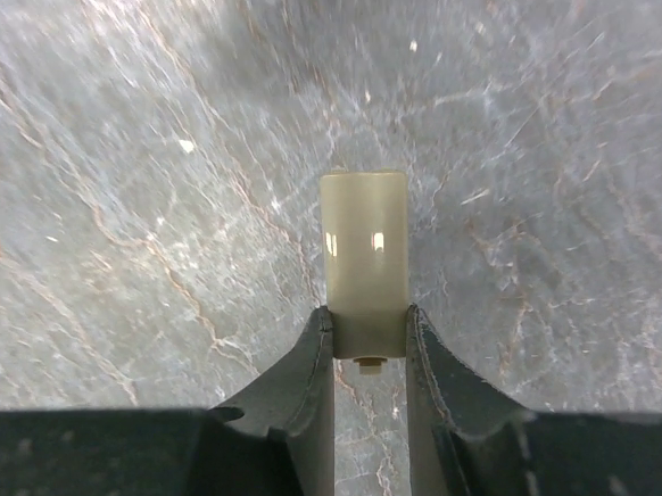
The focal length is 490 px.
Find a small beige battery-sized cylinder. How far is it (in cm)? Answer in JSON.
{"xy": [362, 197], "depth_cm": 13.4}
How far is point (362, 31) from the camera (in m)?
0.19
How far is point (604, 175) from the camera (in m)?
0.21
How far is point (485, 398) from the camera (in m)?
0.08
